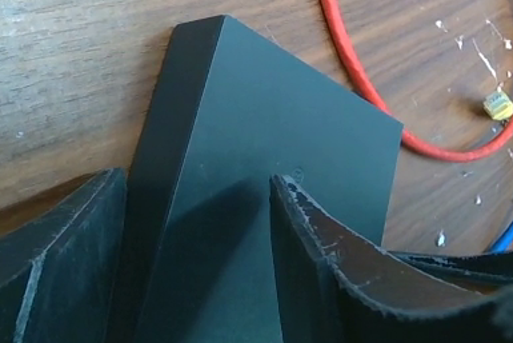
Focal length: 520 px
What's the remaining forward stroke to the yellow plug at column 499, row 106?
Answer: about 0.117 meters
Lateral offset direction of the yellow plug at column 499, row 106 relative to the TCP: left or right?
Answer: right
